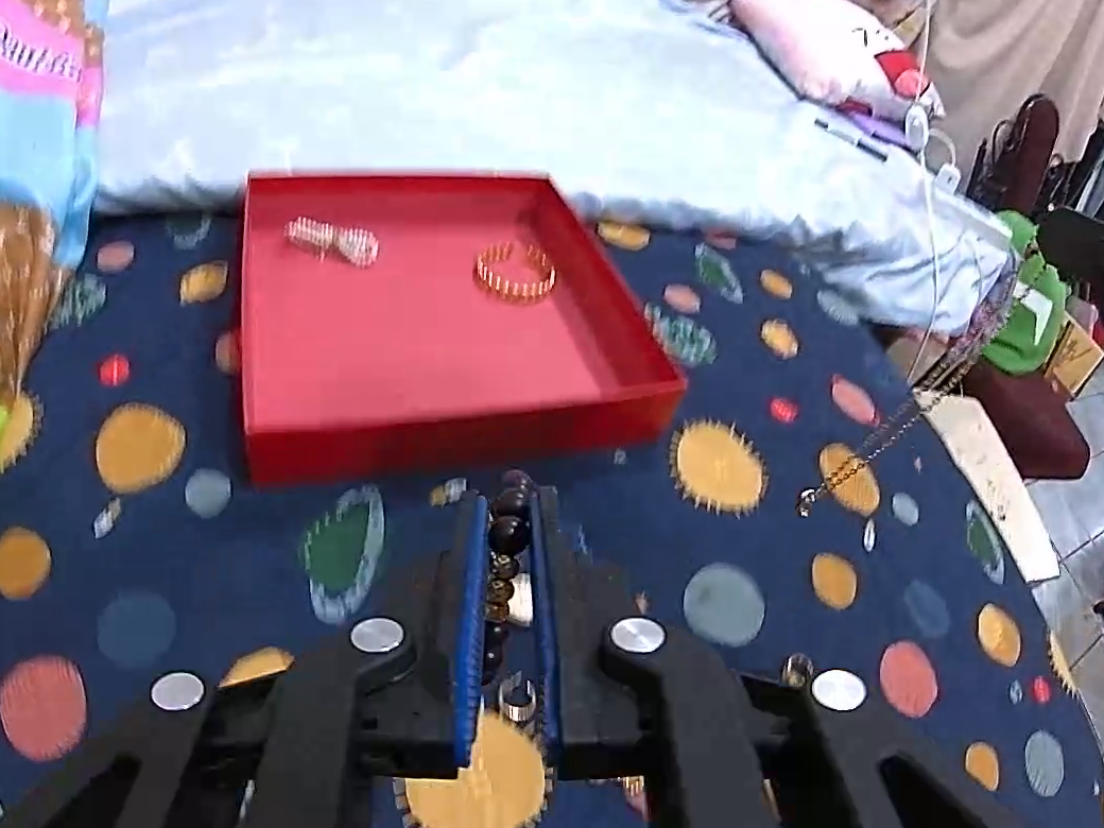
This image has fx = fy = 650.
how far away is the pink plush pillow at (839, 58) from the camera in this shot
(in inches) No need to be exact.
39 inches from the camera.
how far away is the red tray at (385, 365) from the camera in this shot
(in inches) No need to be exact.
16 inches from the camera.
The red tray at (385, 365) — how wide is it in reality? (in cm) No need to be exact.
About 26 centimetres across.
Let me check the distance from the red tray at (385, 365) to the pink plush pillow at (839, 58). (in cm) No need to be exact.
I get 104 centimetres.
